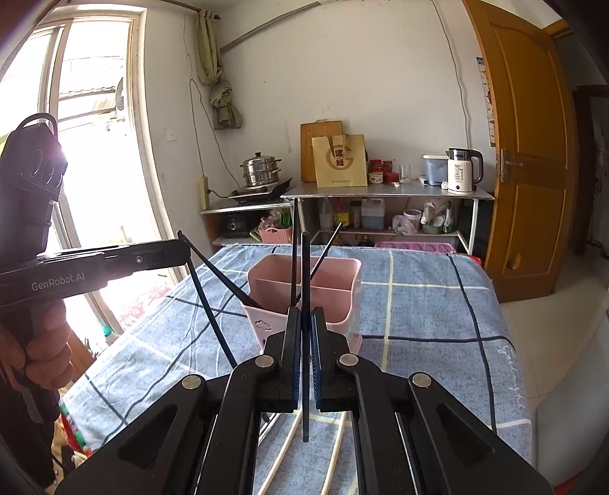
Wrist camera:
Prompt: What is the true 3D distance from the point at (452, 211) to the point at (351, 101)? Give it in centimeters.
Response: 99 centimeters

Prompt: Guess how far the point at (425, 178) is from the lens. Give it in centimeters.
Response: 129 centimeters

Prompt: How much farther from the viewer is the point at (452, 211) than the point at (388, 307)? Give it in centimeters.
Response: 90 centimeters

